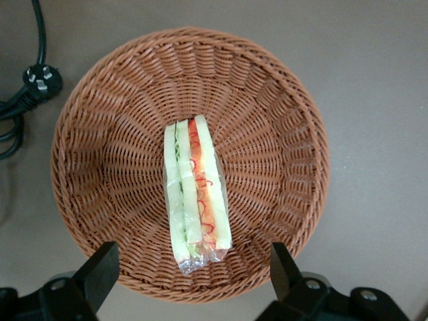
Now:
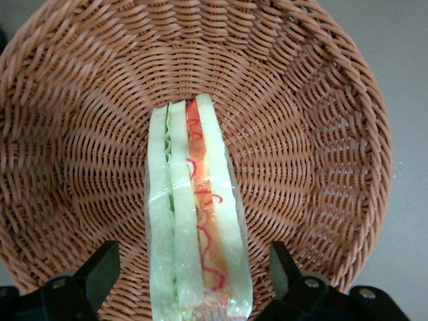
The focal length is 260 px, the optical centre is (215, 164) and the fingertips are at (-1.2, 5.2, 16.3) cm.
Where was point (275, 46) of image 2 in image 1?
[248, 79]
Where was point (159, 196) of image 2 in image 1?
[173, 182]
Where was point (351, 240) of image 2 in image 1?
[305, 212]
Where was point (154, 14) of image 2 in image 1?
[164, 63]
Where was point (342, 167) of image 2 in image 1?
[299, 161]
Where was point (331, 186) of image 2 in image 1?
[293, 175]
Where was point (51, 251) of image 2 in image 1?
[99, 227]
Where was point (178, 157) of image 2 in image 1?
[184, 158]
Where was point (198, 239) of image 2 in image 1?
[198, 207]
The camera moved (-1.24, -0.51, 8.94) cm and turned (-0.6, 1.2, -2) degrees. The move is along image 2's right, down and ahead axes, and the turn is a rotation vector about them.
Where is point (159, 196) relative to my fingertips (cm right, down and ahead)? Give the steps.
Match in image 1: (173, 182)
Lens distortion: small
Corrected for the turn = (173, 182) rotated by (0.6, -1.2, 2) degrees = (167, 178)
Shift in y = 178 - 196 = -18 px
Pixels from centre = 178 - 164 = 14 px
Depth = (focal length * move down - pixels from centre * move ahead) / shift = (260 * (-0.51) - 14 * 8.94) / (-18) = (-132.6 - 125.16) / (-18) = -257.76 / (-18) = 14.3 cm
Right of the camera = (x - centre x) * depth / focal length = (159 - 215) * 14.3 / 260 = -3.1 cm
Down from the camera = (y - centre y) * depth / focal length = (196 - 164) * 14.3 / 260 = 1.8 cm
From the fingertips = (right, down, depth) - fingertips = (-3.1, 1.8, 14.3) - (-1.2, 5.2, 16.3) = (-1.9, -3.4, -2.0) cm
Between the fingers? no
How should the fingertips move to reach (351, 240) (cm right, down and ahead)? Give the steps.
Match in image 1: (305, 212)
Lens distortion: small
Corrected for the turn = (305, 212) rotated by (0.6, -1.2, 2) degrees = (297, 212)
Shift in x = 297 - 351 = -54 px
Pixels from centre = 297 - 215 = 82 px
Depth = (focal length * move right - pixels from centre * move ahead) / shift = (260 * (-1.24) - 82 * 8.94) / (-54) = (-322.4 - 733.08) / (-54) = -1055.48 / (-54) = 19.5 cm
Right of the camera = (x - centre x) * depth / focal length = (351 - 215) * 19.5 / 260 = 10.2 cm
Down from the camera = (y - centre y) * depth / focal length = (240 - 164) * 19.5 / 260 = 5.7 cm
From the fingertips = (right, down, depth) - fingertips = (10.2, 5.7, 19.5) - (-1.2, 5.2, 16.3) = (11.4, 0.5, 3.2) cm
Between the fingers? no
